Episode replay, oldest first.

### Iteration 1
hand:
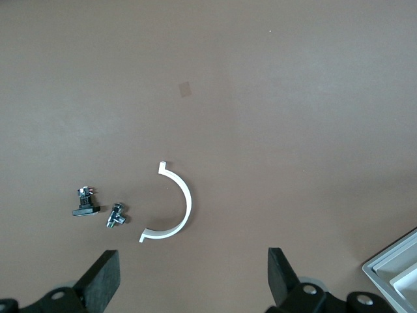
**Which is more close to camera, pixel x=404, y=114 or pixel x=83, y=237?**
Pixel x=404, y=114


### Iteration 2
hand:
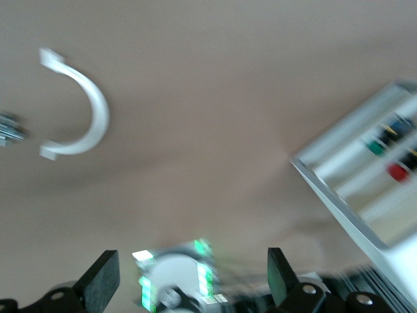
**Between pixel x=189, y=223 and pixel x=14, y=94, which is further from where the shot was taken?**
Pixel x=189, y=223


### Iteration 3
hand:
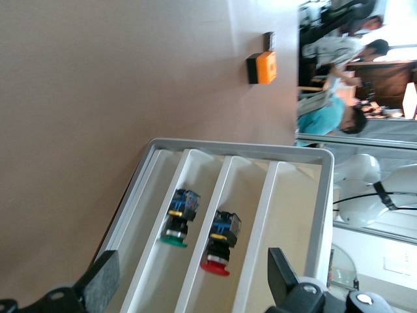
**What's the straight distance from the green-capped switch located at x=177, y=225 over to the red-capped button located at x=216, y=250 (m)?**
0.064 metres

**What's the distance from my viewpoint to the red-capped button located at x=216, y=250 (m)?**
0.321 metres

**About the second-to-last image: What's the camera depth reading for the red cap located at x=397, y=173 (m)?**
0.419 metres

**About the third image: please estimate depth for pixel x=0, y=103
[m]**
0.248 metres


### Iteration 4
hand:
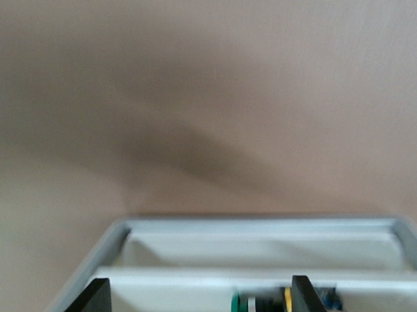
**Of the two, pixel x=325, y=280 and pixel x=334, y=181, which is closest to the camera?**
Pixel x=325, y=280

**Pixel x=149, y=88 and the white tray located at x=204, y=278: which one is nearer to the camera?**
The white tray located at x=204, y=278

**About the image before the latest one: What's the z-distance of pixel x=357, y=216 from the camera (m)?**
0.779 metres

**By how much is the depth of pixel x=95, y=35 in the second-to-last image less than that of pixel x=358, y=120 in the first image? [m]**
0.207 metres

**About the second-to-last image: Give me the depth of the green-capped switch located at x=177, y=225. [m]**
0.345 metres

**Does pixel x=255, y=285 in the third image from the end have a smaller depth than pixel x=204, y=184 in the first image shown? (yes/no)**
No

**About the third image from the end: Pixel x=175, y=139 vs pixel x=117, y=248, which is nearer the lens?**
Pixel x=175, y=139

